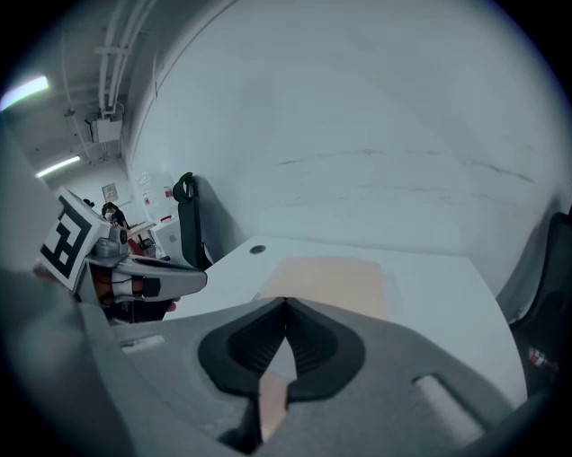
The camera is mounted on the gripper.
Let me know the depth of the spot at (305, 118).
36.8 cm
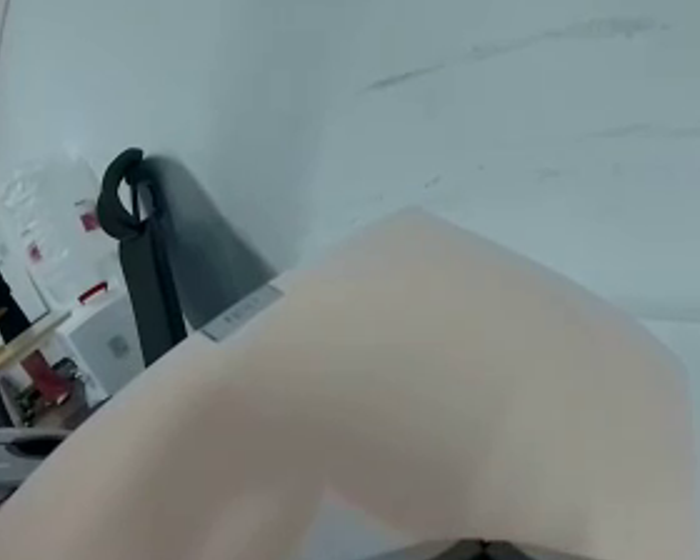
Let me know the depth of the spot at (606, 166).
32.8 cm
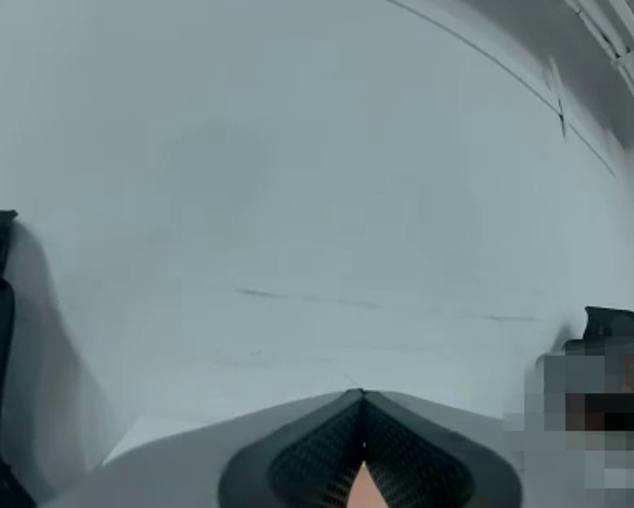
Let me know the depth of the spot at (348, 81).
62.0 cm
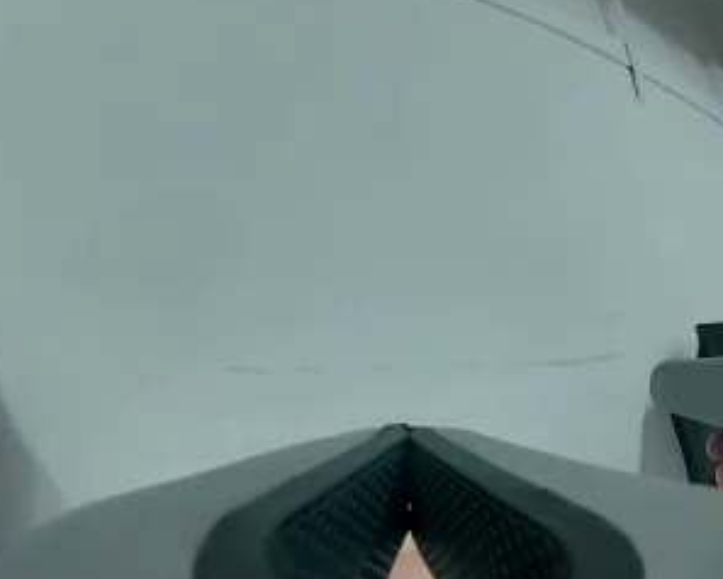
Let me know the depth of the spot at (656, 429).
89.2 cm
